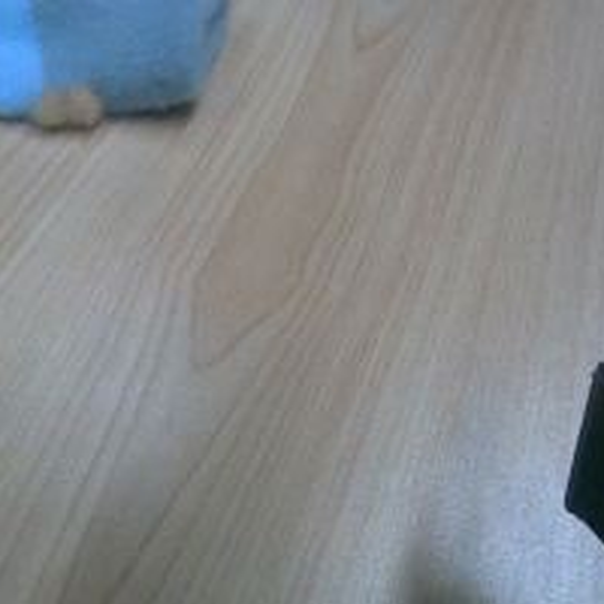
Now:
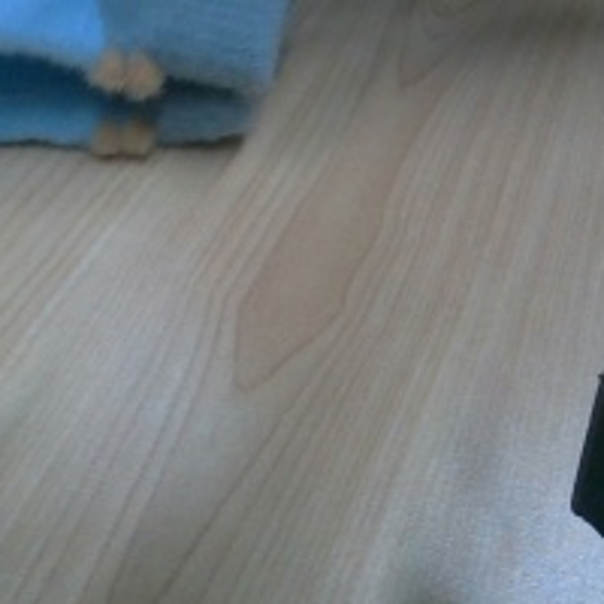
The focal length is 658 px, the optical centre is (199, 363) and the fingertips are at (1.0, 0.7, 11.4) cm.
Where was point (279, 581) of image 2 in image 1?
[242, 565]
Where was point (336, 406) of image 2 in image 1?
[297, 380]
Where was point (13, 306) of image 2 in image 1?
out of view
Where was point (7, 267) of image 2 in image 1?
out of view
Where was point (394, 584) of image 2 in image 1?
[360, 563]
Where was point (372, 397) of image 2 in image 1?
[334, 370]
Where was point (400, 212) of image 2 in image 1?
[358, 180]
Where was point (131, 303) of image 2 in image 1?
[81, 281]
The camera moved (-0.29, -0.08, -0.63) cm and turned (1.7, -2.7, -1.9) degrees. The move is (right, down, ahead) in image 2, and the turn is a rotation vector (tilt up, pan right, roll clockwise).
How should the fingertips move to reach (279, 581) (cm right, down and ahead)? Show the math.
Match in image 1: (242, 565)
Lens distortion: small
Corrected for the turn = (242, 565) rotated by (-1.7, 2.7, 1.9) degrees = (267, 589)
Disparity in x = 267 − 279 = -12 px
Pixels from centre = 267 − 199 = 68 px
Depth = (focal length × move right − pixels from centre × move ahead) / disparity = (658 × (-0.29) − 68 × (-0.63)) / (-12) = (-190.82 − (-42.84)) / (-12) = -147.98 / (-12) = 12.3 cm
Right of the camera = (x − centre x) × depth / focal length = (279 − 199) × 12.3 / 658 = 1.5 cm
Down from the camera = (y − centre y) × depth / focal length = (581 − 363) × 12.3 / 658 = 4.1 cm
Offset = (right, down, depth) − fingertips = (1.5, 4.1, 12.3) − (1.0, 0.7, 11.4) = (0.5, 3.4, 0.9) cm
Between the fingers? no
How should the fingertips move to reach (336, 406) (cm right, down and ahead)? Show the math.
Match in image 1: (297, 380)
Lens distortion: small
Corrected for the turn = (297, 380) rotated by (-1.7, 2.7, 1.9) degrees = (328, 404)
Disparity in x = 328 − 336 = -8 px, too small to triangulate
Depth ≈ 14.1 cm
Right of the camera = (x − centre x) × depth / focal length = (336 − 199) × 14.1 / 658 = 2.9 cm
Down from the camera = (y − centre y) × depth / focal length = (406 − 363) × 14.1 / 658 = 0.9 cm
Offset = (right, down, depth) − fingertips = (2.9, 0.9, 14.1) − (1.0, 0.7, 11.4) = (1.9, 0.2, 2.7) cm
Between the fingers? no
